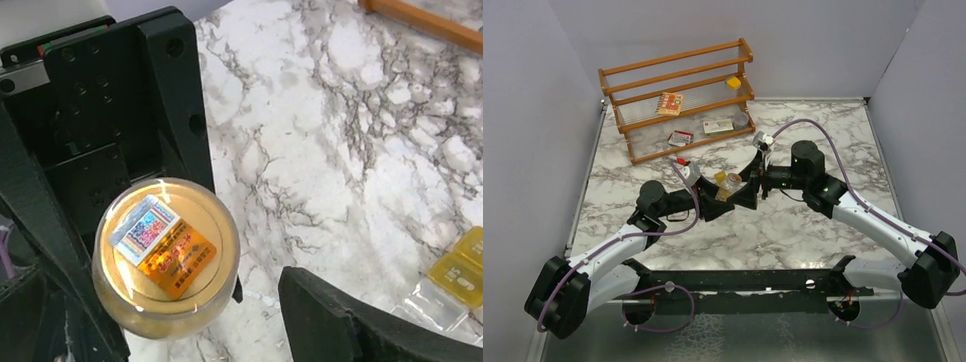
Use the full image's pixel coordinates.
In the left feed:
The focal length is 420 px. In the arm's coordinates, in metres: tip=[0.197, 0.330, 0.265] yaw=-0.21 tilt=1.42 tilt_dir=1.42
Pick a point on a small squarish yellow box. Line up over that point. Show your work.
Small squarish yellow box: pixel (472, 266)
Where the gripper would land: (162, 274)
Error right in the picture ~ 0.156 m
Error up in the picture ~ 0.066 m
Picture right, in the arm's axes = (cos(yaw), sin(yaw)) = (cos(-0.21), sin(-0.21)) = (0.978, -0.208)
Picture up, in the arm's axes = (-sin(yaw), cos(yaw)) = (0.208, 0.978)
Move = error right * picture right + error up * picture up = 0.156 * (0.978, -0.208) + 0.066 * (0.208, 0.978) = (0.166, 0.032) m
New position = tip + move = (0.197, 0.330) + (0.166, 0.032) = (0.363, 0.362) m
Length of the move = sqrt(0.166**2 + 0.032**2) = 0.169 m
Lined up to begin with (within 0.02 m)? 0.169 >= 0.02, so no
